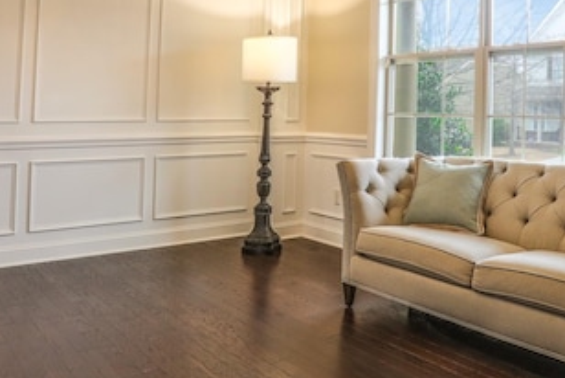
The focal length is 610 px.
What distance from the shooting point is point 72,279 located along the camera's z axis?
384cm

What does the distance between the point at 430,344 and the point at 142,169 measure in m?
2.68

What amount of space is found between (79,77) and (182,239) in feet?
4.74

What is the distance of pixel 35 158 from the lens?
13.9 ft

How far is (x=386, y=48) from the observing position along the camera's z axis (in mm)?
4438

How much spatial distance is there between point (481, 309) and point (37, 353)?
1.92 m

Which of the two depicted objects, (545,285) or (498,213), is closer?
(545,285)

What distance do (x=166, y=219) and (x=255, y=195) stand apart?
2.68ft

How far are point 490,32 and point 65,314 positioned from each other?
2.94 meters

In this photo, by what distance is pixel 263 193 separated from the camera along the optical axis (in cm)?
465

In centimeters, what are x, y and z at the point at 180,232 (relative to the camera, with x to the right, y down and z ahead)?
(-80, 34, 485)

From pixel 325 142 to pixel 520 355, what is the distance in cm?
267

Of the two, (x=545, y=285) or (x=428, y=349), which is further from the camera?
(x=428, y=349)

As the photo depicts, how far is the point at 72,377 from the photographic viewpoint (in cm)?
246

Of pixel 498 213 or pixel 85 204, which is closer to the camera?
pixel 498 213

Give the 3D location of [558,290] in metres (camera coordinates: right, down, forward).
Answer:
(1.04, 0.38, 2.26)

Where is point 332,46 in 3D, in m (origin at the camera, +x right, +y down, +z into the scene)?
(0.42, -1.16, 4.92)

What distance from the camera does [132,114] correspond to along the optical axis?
181 inches

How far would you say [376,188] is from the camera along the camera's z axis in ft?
11.0

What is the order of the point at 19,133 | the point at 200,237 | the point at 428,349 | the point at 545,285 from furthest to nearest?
the point at 200,237, the point at 19,133, the point at 428,349, the point at 545,285

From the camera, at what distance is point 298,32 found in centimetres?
512

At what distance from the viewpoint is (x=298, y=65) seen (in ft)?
16.6

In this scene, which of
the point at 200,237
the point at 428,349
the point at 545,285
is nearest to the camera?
the point at 545,285
